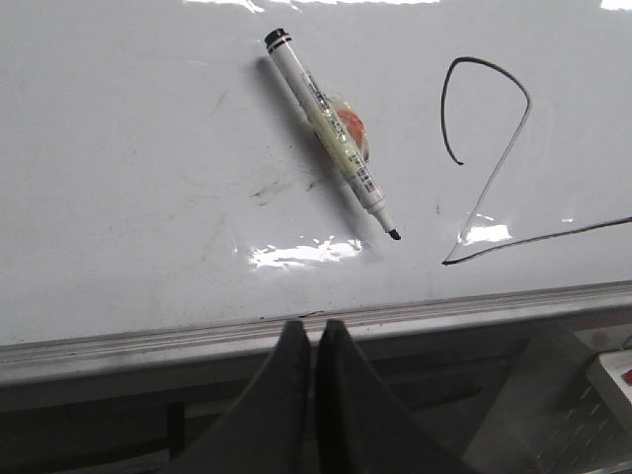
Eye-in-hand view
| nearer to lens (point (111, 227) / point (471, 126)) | point (111, 227) |
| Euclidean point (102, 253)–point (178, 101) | 90 millimetres |
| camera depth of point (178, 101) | 266 millimetres |
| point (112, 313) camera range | 251 millimetres |
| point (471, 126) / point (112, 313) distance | 245 millimetres |
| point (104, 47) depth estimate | 254 millimetres |
